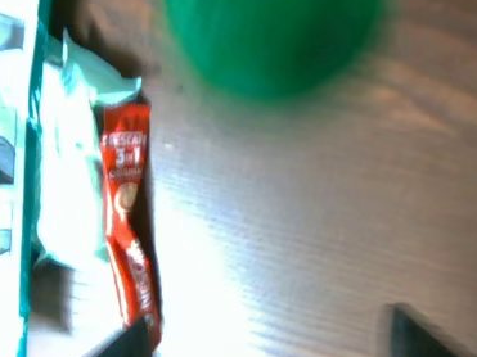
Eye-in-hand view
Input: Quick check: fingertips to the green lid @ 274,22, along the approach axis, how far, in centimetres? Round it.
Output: Around 17 centimetres forward.
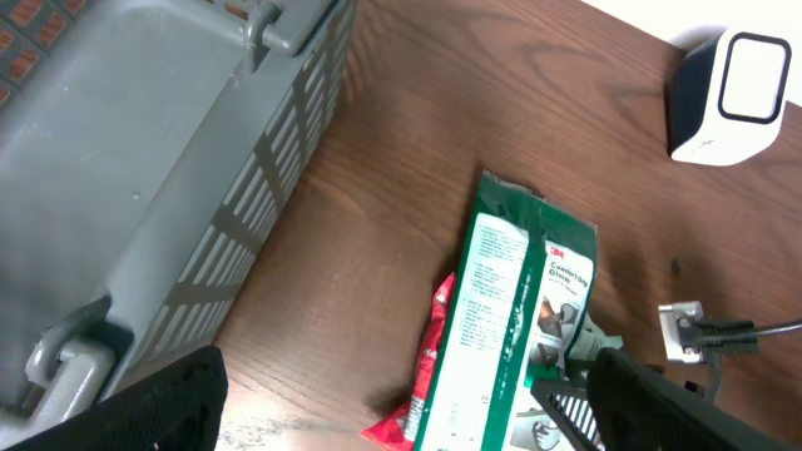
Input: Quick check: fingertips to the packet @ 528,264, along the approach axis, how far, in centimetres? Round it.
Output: Around 24 centimetres forward.
